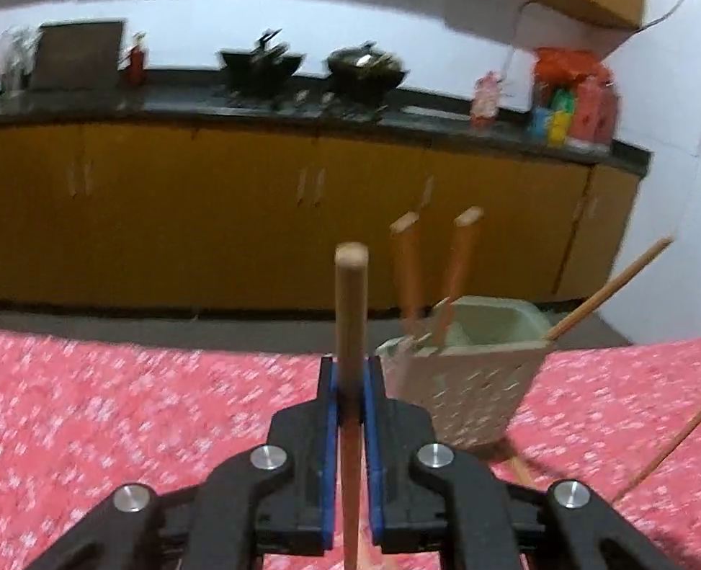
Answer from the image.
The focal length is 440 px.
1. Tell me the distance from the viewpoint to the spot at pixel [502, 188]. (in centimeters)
Approx. 160.0cm.
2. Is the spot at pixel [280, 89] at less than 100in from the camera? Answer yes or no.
Yes.
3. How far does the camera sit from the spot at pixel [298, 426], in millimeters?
Approx. 92mm.
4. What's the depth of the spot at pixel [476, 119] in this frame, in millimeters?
Approx. 1919mm.
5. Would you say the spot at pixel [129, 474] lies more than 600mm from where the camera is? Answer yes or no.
No.
